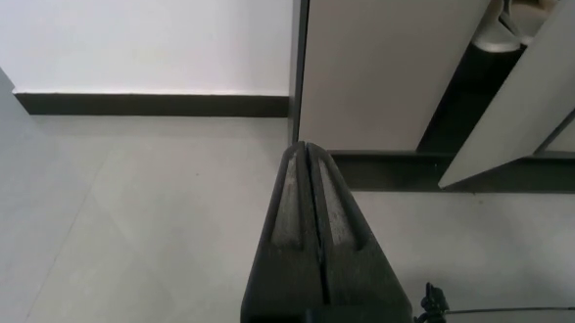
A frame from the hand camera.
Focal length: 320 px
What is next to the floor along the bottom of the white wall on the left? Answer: A dark baseboard strip runs along the bottom of the wall, next to the floor.
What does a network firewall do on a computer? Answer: Filters network traffic
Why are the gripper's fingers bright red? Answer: The gripper's fingers aren't red; they are black or dark grey.
whats closer to the camera point x=420, y=211 or the spot near x=516, y=6
Reply in plain English. Answer: Of the spot near x=516, y=6 and point x=420, y=211, the one nearer the lens is the spot near x=516, y=6.
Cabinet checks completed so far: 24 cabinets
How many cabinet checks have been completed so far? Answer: 24 cabinets
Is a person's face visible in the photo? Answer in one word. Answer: No
Distance from point x=415, y=199 to the spot near x=516, y=6? Reply in plain English. Answer: Between the spot near x=516, y=6 and point x=415, y=199, the distance is 368 mm.
Camera distance of point x=136, y=37? Reply in plain English. Answer: Point x=136, y=37 sits 623 mm from the camera.
